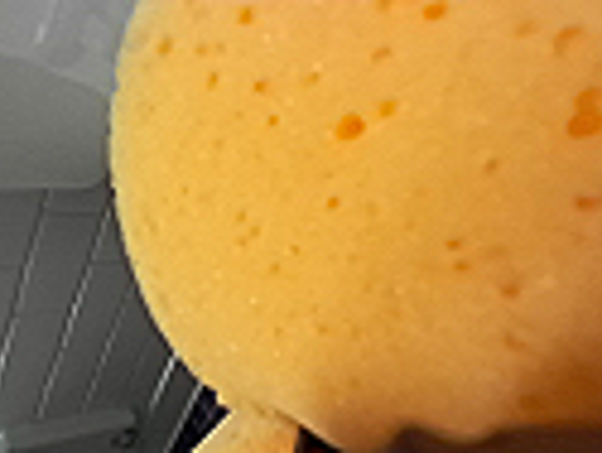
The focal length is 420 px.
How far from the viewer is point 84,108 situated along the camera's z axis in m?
0.326

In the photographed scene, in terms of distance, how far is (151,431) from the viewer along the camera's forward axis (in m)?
0.907

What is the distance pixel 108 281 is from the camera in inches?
24.49

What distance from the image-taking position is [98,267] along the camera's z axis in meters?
0.597

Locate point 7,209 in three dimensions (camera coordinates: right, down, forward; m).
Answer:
(-0.340, -0.020, 0.467)

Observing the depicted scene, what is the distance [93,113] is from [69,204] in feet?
0.771

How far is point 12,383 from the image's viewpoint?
23.13 inches

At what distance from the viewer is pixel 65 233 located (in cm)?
53.4

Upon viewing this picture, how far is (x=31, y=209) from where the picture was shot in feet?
1.597

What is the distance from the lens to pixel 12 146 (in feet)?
1.008

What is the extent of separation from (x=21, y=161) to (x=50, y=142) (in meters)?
0.026

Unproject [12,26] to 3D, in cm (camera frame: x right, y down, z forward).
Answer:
(-19.9, -13.8, 27.9)

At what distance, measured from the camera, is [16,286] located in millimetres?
521

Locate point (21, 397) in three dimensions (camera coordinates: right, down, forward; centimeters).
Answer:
(-42.6, 26.1, 61.2)

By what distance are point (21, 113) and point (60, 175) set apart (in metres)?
0.056

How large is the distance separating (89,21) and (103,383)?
634 millimetres

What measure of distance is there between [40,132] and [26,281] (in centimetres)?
30.1
